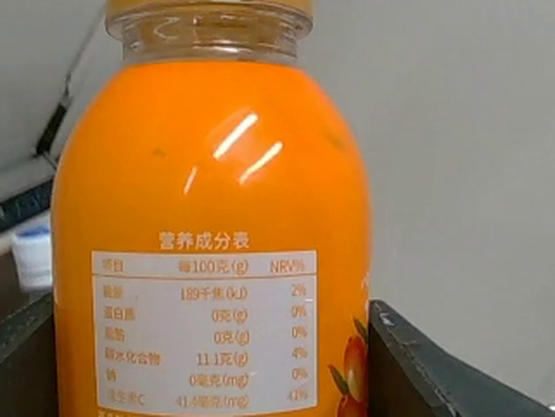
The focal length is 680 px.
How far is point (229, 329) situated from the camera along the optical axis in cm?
10.5

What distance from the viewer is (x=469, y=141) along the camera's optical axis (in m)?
0.58

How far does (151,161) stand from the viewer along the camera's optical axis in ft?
0.35

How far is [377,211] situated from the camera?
25.22 inches

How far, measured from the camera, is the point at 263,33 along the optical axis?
0.12 m

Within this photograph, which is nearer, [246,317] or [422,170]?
[246,317]

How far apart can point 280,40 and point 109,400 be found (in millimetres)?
70

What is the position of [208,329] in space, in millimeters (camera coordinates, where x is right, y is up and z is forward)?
(-11, -19, 104)

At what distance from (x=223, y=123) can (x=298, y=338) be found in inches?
1.44

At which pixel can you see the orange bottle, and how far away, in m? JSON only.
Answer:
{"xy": [211, 265], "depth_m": 0.105}

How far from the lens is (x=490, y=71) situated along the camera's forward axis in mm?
552

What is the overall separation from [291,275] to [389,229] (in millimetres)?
543

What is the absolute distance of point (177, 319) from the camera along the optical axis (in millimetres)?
105

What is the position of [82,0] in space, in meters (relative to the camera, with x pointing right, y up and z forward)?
(-0.171, 0.181, 0.591)

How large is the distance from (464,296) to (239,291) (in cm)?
55.9

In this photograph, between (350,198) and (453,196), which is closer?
(350,198)

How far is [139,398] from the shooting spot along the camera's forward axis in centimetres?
10.6

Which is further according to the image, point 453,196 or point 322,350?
point 453,196
